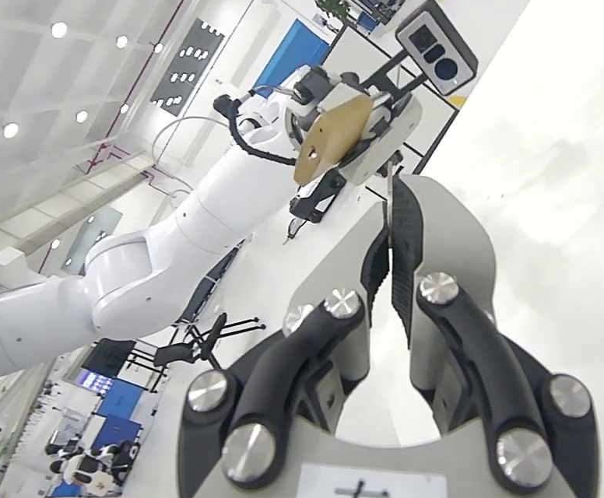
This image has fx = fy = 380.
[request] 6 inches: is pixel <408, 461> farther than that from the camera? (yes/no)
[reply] no
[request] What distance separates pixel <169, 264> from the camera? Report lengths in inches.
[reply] 20.0 inches
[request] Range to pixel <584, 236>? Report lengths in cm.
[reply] 25.1 centimeters
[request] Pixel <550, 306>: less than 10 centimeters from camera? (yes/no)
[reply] no
